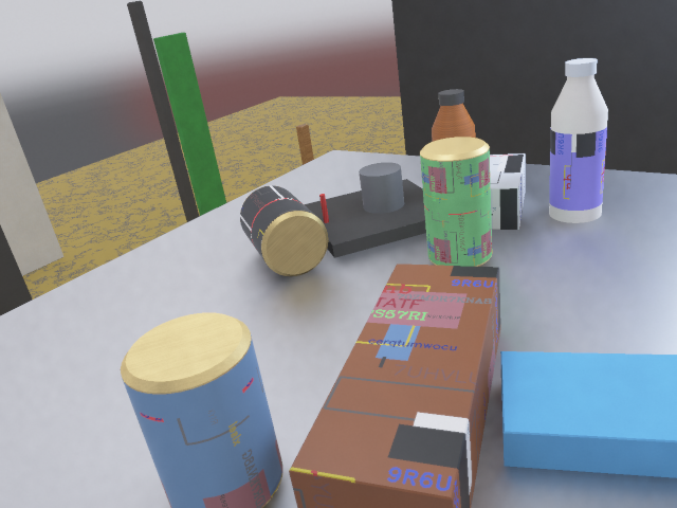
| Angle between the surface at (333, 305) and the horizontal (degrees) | 0 |
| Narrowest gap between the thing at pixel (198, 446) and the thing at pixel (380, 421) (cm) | 3.2 |
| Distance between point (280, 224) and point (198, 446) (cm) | 30.9 |
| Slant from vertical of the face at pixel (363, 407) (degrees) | 90 |
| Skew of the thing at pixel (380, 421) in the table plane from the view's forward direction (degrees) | 23 |
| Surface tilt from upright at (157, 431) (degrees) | 0 |
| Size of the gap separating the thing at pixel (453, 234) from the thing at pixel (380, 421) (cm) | 9.6 |
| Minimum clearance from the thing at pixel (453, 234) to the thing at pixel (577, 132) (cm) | 10.4 |
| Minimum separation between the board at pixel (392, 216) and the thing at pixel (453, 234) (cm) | 4.4 |
